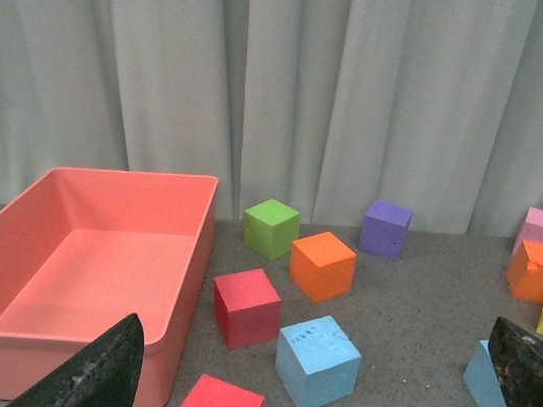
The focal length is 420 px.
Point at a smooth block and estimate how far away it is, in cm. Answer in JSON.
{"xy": [318, 361], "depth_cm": 37.9}
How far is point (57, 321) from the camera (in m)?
0.486
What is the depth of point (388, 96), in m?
0.585
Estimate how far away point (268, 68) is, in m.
0.563
